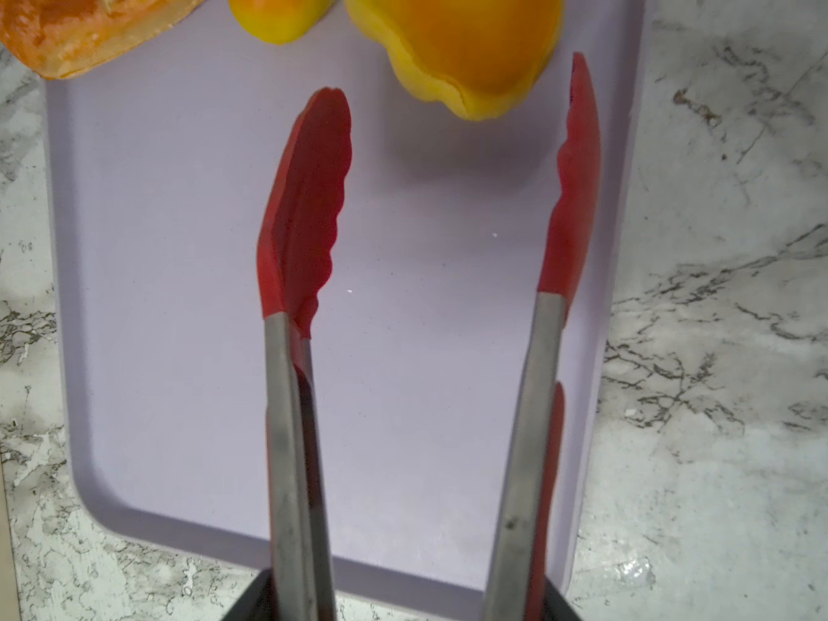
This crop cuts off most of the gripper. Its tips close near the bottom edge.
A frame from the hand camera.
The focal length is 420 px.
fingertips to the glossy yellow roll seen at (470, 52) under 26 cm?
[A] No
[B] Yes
B
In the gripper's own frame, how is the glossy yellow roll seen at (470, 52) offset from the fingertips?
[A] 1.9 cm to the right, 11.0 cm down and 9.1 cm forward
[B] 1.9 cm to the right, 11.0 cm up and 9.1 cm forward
B
